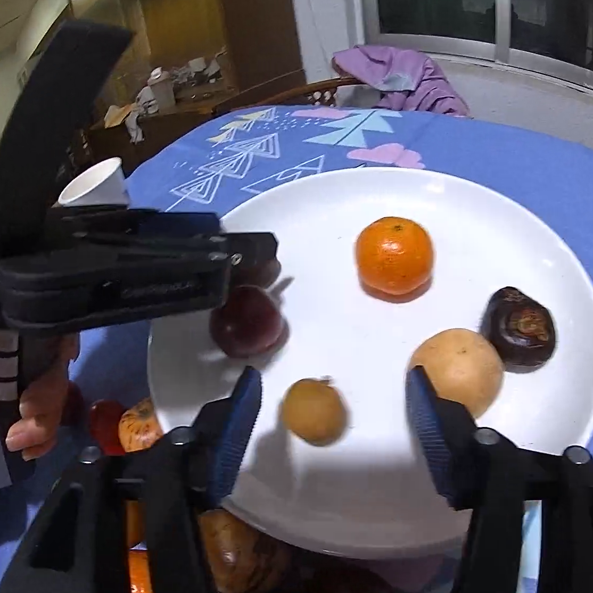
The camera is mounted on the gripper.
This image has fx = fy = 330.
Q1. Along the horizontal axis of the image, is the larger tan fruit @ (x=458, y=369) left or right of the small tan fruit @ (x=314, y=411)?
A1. right

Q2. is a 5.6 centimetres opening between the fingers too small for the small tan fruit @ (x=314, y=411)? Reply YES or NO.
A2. NO

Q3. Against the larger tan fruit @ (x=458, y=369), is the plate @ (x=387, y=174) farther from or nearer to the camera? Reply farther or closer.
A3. farther

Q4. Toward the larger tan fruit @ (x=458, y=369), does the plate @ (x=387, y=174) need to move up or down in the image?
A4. down

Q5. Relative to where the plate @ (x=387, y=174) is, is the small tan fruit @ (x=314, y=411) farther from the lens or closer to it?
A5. closer

